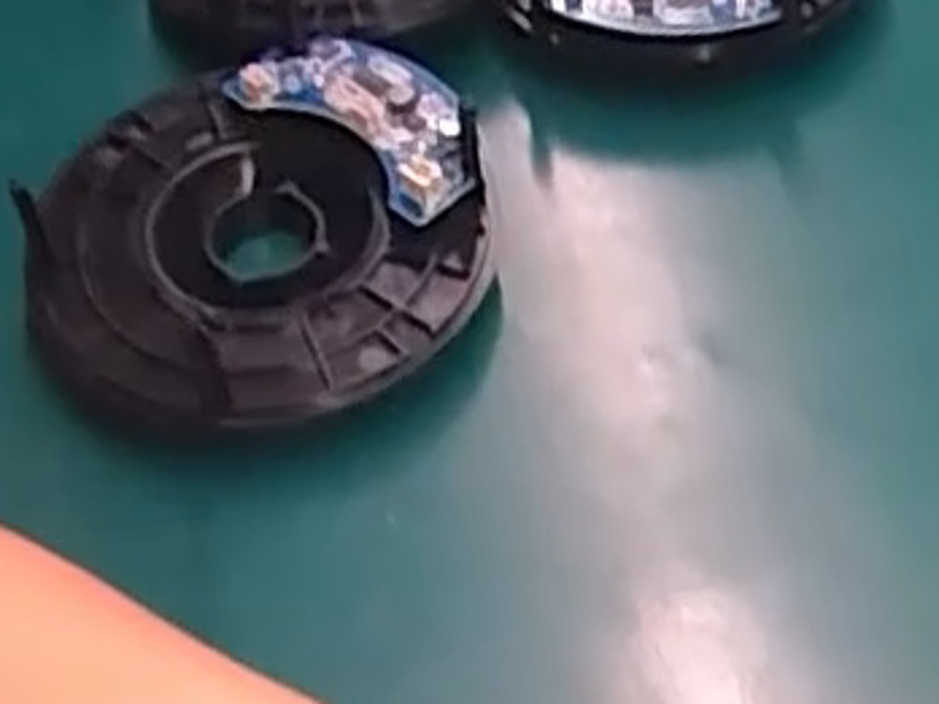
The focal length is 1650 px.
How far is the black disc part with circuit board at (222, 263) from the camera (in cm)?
35.9
